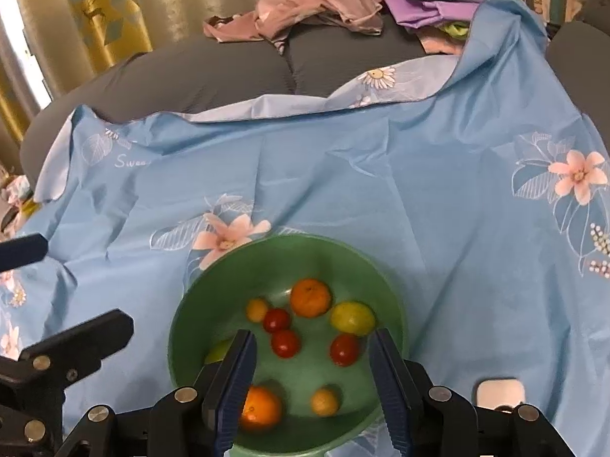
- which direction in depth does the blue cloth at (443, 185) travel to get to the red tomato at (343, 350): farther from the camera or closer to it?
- closer
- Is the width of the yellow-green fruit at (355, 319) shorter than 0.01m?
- no
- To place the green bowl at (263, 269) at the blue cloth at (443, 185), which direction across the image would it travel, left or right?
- right
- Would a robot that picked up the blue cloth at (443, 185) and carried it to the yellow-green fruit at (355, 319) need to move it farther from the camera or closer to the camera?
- closer
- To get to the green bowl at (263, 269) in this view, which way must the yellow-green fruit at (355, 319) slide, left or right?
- left
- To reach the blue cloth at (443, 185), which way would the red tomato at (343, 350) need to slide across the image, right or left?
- right
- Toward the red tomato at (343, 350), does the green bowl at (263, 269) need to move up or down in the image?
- down
